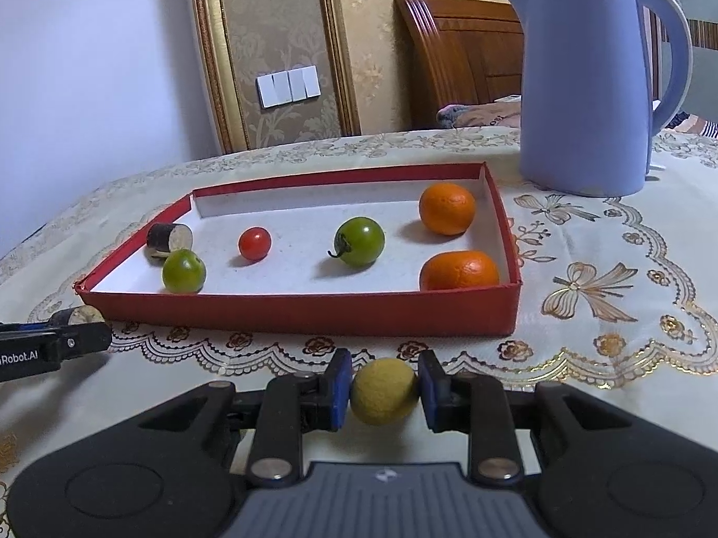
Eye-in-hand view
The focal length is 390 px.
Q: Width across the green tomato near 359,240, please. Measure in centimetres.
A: 3.3 centimetres
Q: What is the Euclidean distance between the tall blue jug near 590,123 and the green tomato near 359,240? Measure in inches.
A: 9.9 inches
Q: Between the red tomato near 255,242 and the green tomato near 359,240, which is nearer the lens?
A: The green tomato
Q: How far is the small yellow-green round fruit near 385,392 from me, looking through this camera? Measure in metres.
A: 0.123 metres
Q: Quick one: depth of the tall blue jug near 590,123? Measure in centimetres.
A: 31.6 centimetres
